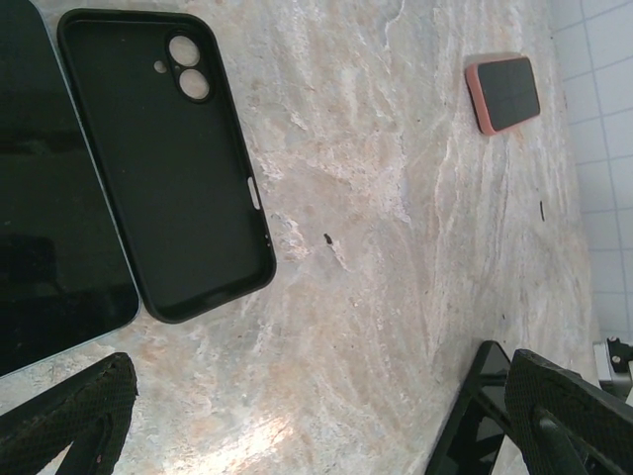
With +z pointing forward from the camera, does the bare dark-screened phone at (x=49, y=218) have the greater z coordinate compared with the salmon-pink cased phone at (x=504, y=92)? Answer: No.
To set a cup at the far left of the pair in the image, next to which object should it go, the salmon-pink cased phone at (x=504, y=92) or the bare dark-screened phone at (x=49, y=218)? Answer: The bare dark-screened phone.
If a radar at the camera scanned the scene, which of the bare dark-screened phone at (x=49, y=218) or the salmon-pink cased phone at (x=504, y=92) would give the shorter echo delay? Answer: The bare dark-screened phone.
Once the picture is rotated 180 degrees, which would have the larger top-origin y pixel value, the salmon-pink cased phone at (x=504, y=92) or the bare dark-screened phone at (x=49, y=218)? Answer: The salmon-pink cased phone.
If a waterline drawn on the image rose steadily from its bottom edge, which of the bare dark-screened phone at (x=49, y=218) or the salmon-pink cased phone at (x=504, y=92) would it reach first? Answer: The bare dark-screened phone.
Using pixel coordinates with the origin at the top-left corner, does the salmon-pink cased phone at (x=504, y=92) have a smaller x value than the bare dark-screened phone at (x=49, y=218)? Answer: No.
